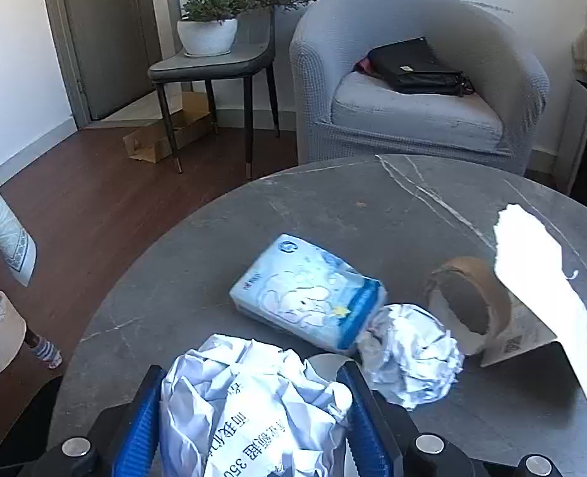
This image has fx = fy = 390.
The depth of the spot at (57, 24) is 66 inches.
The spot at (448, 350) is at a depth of 6 inches.
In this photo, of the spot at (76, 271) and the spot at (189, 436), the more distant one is the spot at (76, 271).
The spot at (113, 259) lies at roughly 42 inches from the camera.
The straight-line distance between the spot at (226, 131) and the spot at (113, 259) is 37 inches.
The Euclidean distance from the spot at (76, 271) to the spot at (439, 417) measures 44 inches.
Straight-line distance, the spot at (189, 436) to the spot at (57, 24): 96 inches.
